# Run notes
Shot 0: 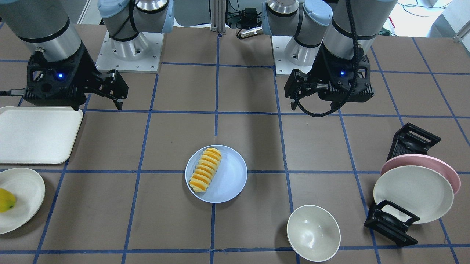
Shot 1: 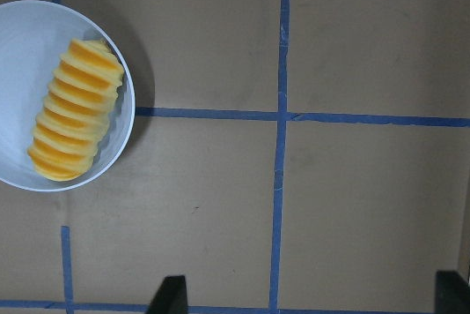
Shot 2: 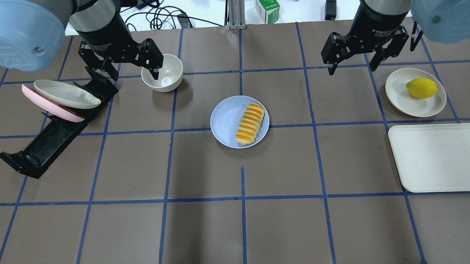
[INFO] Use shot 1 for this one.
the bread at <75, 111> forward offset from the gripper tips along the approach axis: 25.9 centimeters
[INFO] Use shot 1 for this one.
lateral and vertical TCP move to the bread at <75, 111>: left: 21.8 centimeters and up: 5.3 centimeters
